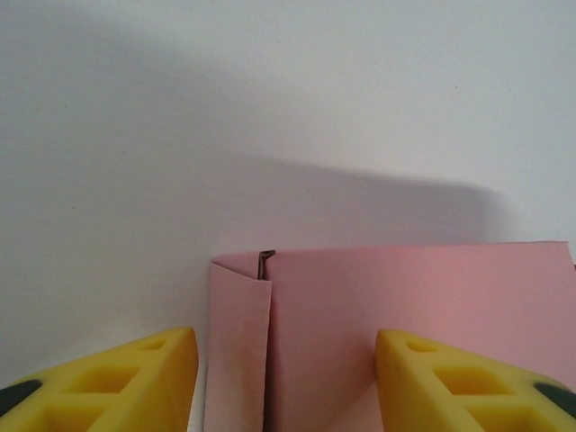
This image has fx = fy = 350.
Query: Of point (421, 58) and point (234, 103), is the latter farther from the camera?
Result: No.
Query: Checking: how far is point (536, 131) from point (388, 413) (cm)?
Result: Close to 20.8 cm.
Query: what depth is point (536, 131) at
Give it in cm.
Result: Estimated at 21.3 cm.
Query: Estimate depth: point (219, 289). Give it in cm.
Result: Somewhere near 10.7 cm.
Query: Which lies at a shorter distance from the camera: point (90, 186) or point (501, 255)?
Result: The nearer one is point (90, 186).
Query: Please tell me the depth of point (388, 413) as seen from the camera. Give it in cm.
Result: The camera is 8.4 cm from point (388, 413).
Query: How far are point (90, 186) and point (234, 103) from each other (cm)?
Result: Approximately 5.3 cm.
